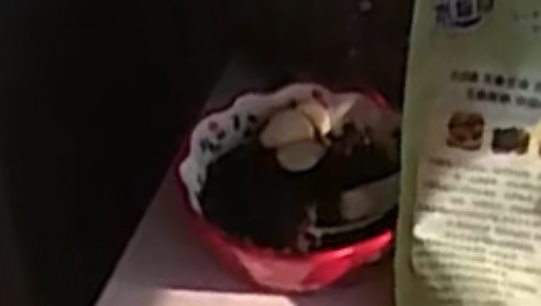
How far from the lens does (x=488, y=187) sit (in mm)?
643

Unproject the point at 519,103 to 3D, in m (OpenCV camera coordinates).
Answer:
(0.124, -0.025, 0.635)

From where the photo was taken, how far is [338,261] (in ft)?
2.166

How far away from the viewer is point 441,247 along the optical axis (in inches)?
25.50

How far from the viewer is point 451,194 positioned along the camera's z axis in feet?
2.116

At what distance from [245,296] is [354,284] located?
0.059 meters

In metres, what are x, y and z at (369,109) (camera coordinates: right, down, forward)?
(0.056, -0.025, 0.732)

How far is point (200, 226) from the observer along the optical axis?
2.216ft

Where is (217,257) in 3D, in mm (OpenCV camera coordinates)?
(-27, 54, 673)

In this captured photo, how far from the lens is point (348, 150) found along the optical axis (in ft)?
2.395

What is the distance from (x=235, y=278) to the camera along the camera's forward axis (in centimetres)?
67.8

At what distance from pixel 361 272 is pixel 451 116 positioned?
0.309 feet

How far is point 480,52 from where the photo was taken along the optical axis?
0.641m

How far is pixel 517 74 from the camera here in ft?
2.079
